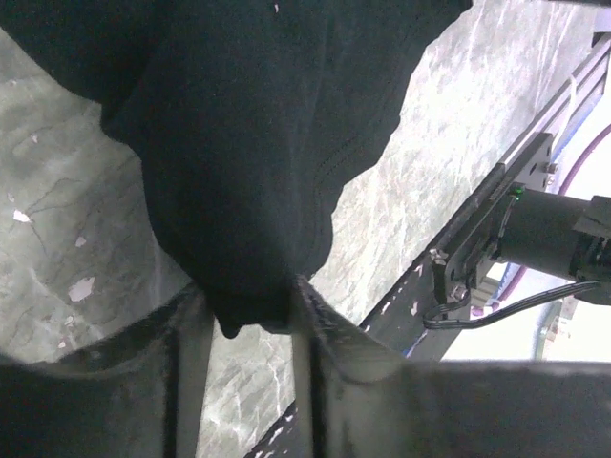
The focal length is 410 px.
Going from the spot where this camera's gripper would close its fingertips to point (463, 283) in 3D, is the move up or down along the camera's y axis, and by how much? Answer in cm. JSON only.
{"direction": "down", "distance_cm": 2.4}

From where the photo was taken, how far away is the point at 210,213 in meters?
0.120

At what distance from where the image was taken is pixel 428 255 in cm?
29.6

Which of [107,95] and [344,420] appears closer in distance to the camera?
[344,420]

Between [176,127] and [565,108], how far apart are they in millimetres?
450

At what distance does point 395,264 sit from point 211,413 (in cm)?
14.4

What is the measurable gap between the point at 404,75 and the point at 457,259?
15.5cm

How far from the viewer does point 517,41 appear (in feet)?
1.010

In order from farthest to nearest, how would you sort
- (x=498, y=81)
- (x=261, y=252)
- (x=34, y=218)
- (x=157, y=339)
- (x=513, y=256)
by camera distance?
(x=513, y=256), (x=498, y=81), (x=261, y=252), (x=34, y=218), (x=157, y=339)

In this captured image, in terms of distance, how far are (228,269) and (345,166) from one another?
8.6 centimetres

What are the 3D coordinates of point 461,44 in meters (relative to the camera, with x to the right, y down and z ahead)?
(0.091, -0.108, 0.249)

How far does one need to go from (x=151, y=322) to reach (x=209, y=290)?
0.037 metres

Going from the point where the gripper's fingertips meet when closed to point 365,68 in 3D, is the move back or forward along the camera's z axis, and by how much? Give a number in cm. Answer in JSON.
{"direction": "forward", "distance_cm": 3.3}

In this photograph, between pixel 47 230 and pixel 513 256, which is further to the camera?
pixel 513 256

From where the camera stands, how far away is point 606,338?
30.86 inches

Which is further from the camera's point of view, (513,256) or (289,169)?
(513,256)

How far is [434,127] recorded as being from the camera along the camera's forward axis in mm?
253

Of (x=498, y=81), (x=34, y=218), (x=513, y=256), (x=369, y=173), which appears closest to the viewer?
(x=34, y=218)

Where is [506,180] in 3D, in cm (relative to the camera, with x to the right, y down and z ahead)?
(16.5, -4.0, 35.6)

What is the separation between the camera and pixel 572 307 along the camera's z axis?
0.774 metres

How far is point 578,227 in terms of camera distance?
0.306 m

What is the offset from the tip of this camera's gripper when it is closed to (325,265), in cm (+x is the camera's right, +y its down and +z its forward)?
(2.9, 0.0, 6.1)

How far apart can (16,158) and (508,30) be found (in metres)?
0.307

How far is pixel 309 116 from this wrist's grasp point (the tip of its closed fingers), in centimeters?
6.7

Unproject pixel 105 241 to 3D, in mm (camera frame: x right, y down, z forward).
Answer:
(-62, 4, 122)

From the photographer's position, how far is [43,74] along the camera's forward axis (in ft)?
0.322

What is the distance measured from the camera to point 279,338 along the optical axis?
0.199 m
